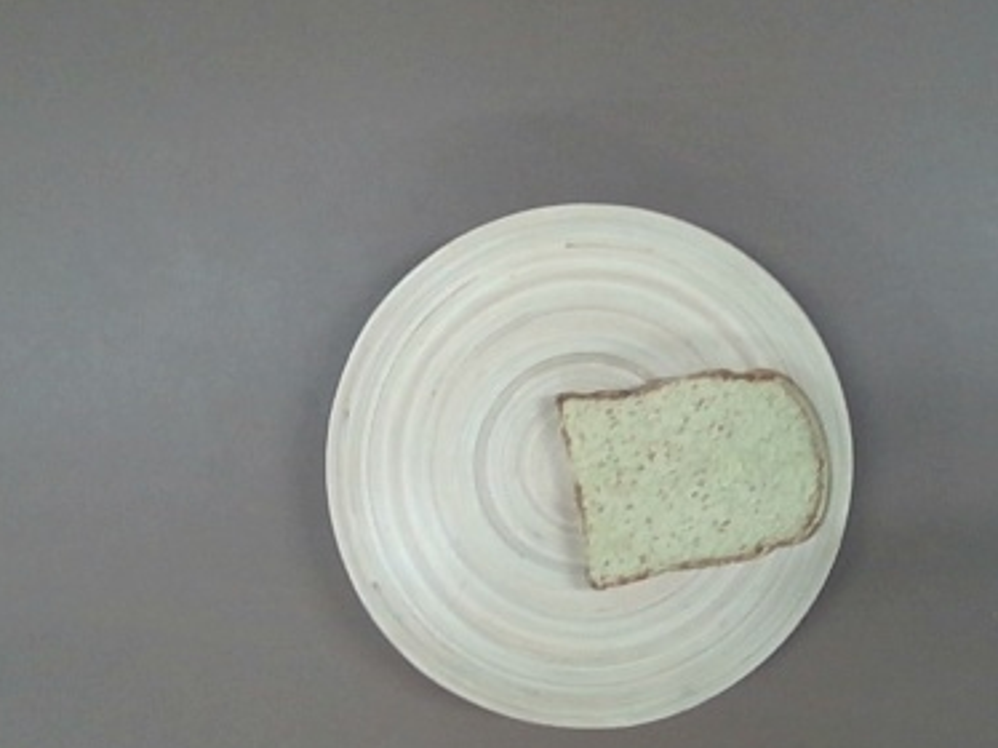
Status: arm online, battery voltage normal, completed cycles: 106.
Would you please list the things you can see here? There is a slice of bread on a round whitish plate, which rests on a plain grey surface.
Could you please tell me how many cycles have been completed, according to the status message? The status message says 106 cycles have been completed.
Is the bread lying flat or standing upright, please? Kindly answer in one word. Flat
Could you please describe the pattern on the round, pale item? It has a pattern of concentric rings.
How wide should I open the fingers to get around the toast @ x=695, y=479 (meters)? Somewhere near 0.143 metres.
